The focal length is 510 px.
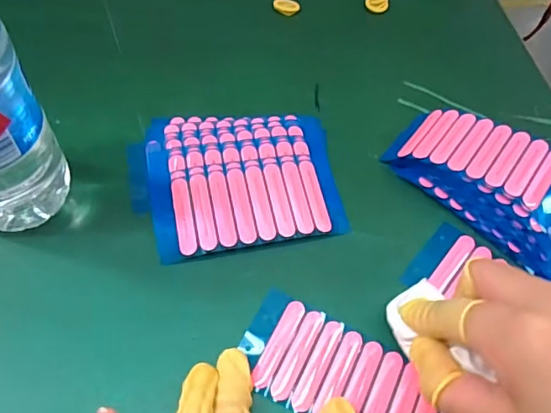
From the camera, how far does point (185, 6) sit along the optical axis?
1.391 feet

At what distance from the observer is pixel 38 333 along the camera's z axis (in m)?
0.275

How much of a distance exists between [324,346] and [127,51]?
26.5cm

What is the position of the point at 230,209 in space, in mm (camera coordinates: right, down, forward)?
(-28, 2, 313)

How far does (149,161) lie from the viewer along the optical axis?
1.094ft

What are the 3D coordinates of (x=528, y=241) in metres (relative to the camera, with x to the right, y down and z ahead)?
(0.149, 0.021, 0.303)

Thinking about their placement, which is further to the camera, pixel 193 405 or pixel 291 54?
pixel 291 54

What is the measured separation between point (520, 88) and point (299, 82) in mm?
169

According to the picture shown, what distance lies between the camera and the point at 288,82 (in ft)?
1.266

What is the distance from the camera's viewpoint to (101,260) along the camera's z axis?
11.84 inches

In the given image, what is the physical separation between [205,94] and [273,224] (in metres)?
0.122

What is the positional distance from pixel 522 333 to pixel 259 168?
184 millimetres

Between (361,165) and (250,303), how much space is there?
0.405 feet

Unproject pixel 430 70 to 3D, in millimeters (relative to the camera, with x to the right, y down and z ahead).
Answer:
(121, -106, 400)

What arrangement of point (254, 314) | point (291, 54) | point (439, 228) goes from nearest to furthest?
point (254, 314) → point (439, 228) → point (291, 54)

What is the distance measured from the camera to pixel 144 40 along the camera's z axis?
400mm

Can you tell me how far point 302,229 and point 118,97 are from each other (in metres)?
0.167

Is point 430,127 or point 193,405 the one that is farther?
point 430,127

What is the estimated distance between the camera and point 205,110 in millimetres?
363

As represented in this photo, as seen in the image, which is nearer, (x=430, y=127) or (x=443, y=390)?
(x=443, y=390)

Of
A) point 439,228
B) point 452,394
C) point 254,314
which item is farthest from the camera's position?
point 439,228

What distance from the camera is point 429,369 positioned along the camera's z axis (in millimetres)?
238

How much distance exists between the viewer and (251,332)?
11.10 inches
